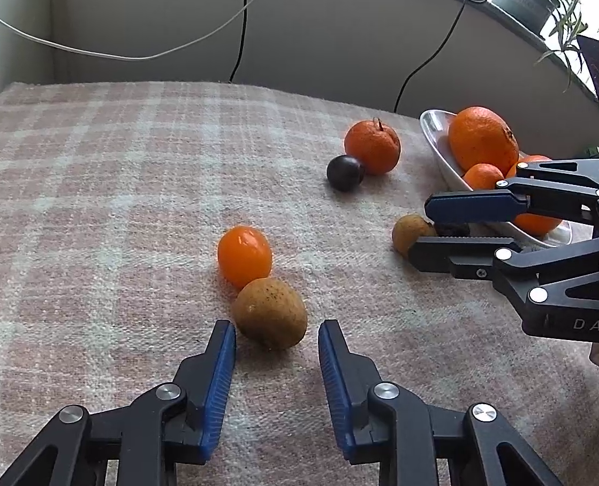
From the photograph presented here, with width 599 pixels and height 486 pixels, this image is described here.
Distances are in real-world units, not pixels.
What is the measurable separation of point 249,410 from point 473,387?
11.3 cm

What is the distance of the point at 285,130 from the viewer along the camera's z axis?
24.1cm

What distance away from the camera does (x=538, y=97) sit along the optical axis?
19.80 inches

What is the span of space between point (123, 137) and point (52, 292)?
0.397ft

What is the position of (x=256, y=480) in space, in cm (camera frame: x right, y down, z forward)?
(-1.4, 8.3, 9.2)

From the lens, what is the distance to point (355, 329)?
148 millimetres

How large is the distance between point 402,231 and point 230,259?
0.10 meters

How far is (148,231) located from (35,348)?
79mm

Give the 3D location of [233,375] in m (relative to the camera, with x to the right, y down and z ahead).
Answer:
(-0.024, 0.050, 0.116)

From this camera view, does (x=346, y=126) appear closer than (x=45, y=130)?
No

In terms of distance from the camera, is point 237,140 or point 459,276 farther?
point 237,140

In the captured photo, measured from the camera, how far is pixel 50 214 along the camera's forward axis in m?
0.14

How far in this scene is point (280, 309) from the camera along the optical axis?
0.12 meters

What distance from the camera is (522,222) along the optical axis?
0.719 feet

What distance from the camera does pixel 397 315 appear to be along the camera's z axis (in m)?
0.16

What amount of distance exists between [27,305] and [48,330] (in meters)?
0.02

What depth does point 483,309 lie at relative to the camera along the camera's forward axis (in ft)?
0.59

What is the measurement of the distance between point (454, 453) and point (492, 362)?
0.11 metres

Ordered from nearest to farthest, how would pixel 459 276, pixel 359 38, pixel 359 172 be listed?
pixel 459 276
pixel 359 172
pixel 359 38

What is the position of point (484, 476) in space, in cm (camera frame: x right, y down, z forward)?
(3.9, 4.7, 4.7)

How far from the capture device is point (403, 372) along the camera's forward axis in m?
0.14

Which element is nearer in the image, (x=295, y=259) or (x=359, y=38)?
(x=295, y=259)

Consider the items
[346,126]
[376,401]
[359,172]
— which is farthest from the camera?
[346,126]
